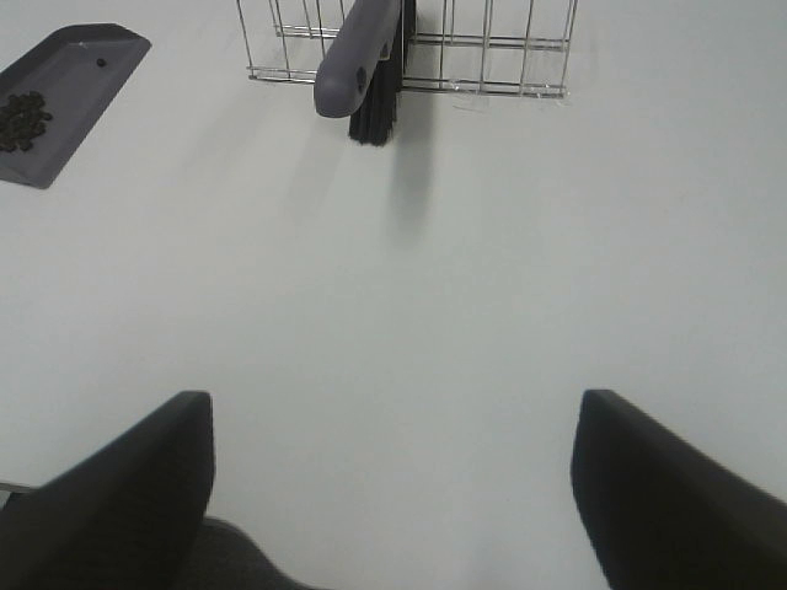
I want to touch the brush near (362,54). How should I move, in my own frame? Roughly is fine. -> You'd move 13 mm left, 63 mm up and 302 mm forward.
